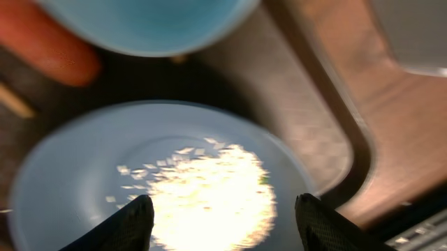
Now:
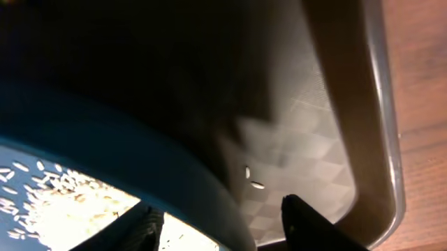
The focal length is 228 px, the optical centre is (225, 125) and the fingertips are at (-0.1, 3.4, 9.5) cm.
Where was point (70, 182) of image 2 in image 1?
[175, 171]
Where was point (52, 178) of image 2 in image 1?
[165, 171]
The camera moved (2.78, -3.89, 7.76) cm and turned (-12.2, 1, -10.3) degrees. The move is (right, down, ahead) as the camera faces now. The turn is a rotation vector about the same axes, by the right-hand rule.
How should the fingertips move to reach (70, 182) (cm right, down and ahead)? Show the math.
In image 1: (175, 171)
Lens distortion: small
Without the rotation = (175, 171) rotated by (12.2, -1, 10.3) degrees = (169, 112)
Parallax in x = 169 − 70 = 99 px
Pixels from centre = 169 − 225 = -56 px
Depth = (focal length × move right − pixels from centre × move ahead) ÷ parallax = (228 × 2.78 − (-56) × 7.76) ÷ 99 = (633.84 − (-434.56)) ÷ 99 = 1068.4 ÷ 99 = 10.8 cm
Right of the camera = (x − centre x) × depth ÷ focal length = (70 − 225) × 10.8 ÷ 228 = -7.3 cm
Down from the camera = (y − centre y) × depth ÷ focal length = (182 − 125) × 10.8 ÷ 228 = 2.7 cm
From the fingertips = (right, down, depth) − fingertips = (-7.3, 2.7, 10.8) − (-0.1, 3.4, 9.5) = (-7.2, -0.7, 1.3) cm
Between the fingers? no
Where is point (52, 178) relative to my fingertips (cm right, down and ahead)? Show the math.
In image 1: (165, 171)
Lens distortion: small
Without the rotation = (165, 171) rotated by (12.2, -1, 10.3) degrees = (159, 111)
Parallax in x = 159 − 52 = 107 px
Pixels from centre = 159 − 225 = -66 px
Depth = (focal length × move right − pixels from centre × move ahead) ÷ parallax = (228 × 2.78 − (-66) × 7.76) ÷ 107 = (633.84 − (-512.16)) ÷ 107 = 1146 ÷ 107 = 10.7 cm
Right of the camera = (x − centre x) × depth ÷ focal length = (52 − 225) × 10.7 ÷ 228 = -8.1 cm
Down from the camera = (y − centre y) × depth ÷ focal length = (178 − 125) × 10.7 ÷ 228 = 2.5 cm
From the fingertips = (right, down, depth) − fingertips = (-8.1, 2.5, 10.7) − (-0.1, 3.4, 9.5) = (-8.0, -0.9, 1.2) cm
Between the fingers? no
